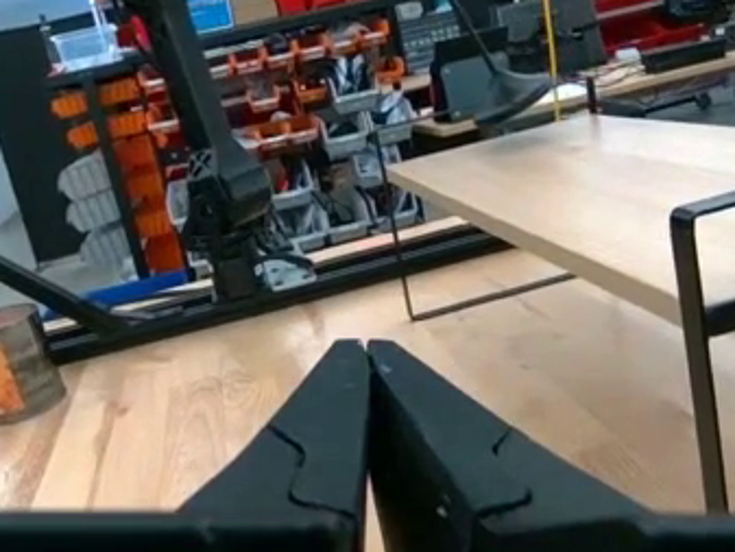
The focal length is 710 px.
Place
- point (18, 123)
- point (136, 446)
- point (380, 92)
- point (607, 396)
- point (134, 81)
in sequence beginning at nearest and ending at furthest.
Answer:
point (607, 396) → point (136, 446) → point (380, 92) → point (134, 81) → point (18, 123)

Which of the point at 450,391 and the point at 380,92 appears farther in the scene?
the point at 380,92

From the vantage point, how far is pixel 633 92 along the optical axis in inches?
97.99

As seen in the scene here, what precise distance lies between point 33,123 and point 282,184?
2.307 meters

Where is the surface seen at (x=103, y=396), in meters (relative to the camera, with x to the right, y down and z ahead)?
(-0.246, 0.111, 0.635)

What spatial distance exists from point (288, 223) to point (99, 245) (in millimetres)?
959

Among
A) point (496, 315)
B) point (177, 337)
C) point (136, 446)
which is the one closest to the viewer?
point (136, 446)

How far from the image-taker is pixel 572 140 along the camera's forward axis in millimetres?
562

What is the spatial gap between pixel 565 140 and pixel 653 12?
3861mm

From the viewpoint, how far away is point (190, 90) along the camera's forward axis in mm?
695

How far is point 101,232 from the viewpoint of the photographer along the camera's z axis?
289.3 cm

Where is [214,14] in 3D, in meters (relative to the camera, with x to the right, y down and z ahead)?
(-0.511, -0.870, 2.272)

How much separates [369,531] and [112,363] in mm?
418

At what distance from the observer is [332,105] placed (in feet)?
7.916

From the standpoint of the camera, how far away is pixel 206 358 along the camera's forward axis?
67.4 cm

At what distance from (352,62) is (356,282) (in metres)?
1.814

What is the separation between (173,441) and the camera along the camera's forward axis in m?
0.531

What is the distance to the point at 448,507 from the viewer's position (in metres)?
0.066

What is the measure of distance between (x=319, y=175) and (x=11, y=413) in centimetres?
198.5

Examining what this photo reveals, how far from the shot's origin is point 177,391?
615 millimetres

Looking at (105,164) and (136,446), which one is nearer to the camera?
(136,446)

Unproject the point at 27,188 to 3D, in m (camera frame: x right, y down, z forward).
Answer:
(-2.087, -0.532, 4.098)

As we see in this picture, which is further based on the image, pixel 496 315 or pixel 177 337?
pixel 177 337
